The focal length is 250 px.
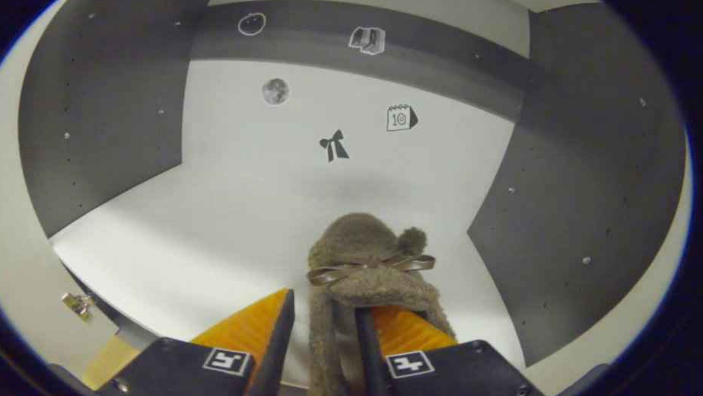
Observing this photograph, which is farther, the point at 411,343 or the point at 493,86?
the point at 493,86

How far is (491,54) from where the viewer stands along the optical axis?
23.3 centimetres

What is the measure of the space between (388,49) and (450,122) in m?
0.133

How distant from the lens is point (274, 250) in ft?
0.759

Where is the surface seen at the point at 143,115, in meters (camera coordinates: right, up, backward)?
(-0.278, 0.128, -0.219)

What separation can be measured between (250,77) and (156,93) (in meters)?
0.144

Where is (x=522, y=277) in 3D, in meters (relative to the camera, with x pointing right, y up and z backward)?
(0.186, -0.095, -0.199)

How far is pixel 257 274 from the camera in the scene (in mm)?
194

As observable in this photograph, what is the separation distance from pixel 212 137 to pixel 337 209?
23.5 cm

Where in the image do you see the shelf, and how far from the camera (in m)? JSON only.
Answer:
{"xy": [182, 250], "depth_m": 0.189}

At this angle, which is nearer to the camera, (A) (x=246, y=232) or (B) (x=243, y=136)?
(A) (x=246, y=232)

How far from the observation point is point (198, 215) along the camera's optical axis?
0.249 m

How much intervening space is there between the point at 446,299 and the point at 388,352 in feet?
0.557

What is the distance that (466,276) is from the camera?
0.259m

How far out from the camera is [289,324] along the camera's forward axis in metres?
0.108

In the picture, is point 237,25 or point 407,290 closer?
point 407,290

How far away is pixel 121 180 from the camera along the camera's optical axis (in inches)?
8.35

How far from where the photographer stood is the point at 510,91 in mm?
253
